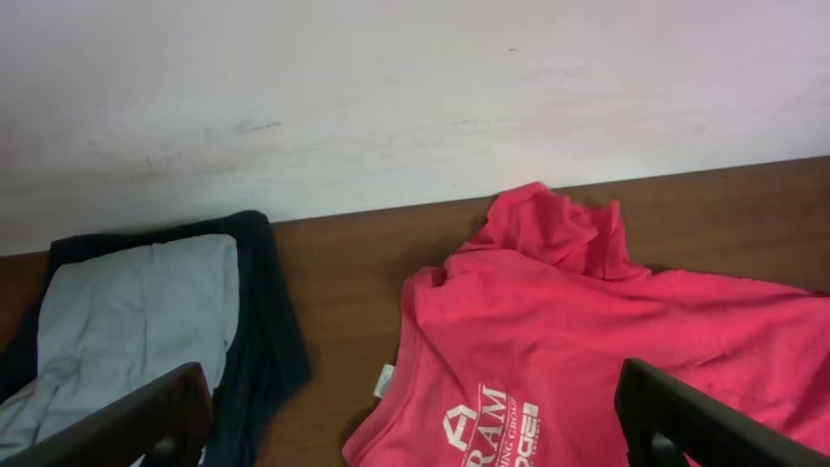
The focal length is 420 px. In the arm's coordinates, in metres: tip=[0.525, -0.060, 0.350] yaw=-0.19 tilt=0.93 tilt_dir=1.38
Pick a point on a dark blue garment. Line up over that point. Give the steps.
Dark blue garment: at (266, 374)
Spot straight below the gripper: (411, 435)
Gap right in the picture ≈ -0.147 m
Gap up in the picture ≈ 0.052 m
Picture right, in the arm's axes = (cos(yaw), sin(yaw)) = (cos(-0.19), sin(-0.19)) = (0.982, -0.189)
Picture up, in the arm's axes = (-sin(yaw), cos(yaw)) = (0.189, 0.982)
Move = gap right × picture right + gap up × picture up = -0.147 × (0.982, -0.189) + 0.052 × (0.189, 0.982) = (-0.135, 0.079) m
Goal = tip + move = (0.525, -0.060) + (-0.135, 0.079) = (0.390, 0.019) m
Length of the move = √((-0.135)² + 0.079²) = 0.156 m
Lined up before moving (within 0.02 m)? 0.156 ≥ 0.02, so no
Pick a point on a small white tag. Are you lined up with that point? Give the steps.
Small white tag: at (384, 380)
Spot straight below the gripper: (411, 435)
Gap right in the picture ≈ -0.029 m
Gap up in the picture ≈ 0.051 m
Picture right, in the arm's axes = (cos(yaw), sin(yaw)) = (cos(-0.19), sin(-0.19)) = (0.982, -0.189)
Picture up, in the arm's axes = (-sin(yaw), cos(yaw)) = (0.189, 0.982)
Move = gap right × picture right + gap up × picture up = -0.029 × (0.982, -0.189) + 0.051 × (0.189, 0.982) = (-0.019, 0.056) m
Goal = tip + move = (0.525, -0.060) + (-0.019, 0.056) = (0.506, -0.004) m
Length of the move = √((-0.019)² + 0.056²) = 0.059 m
Lined up (within 0.02 m)? 0.059 ≥ 0.02, so no
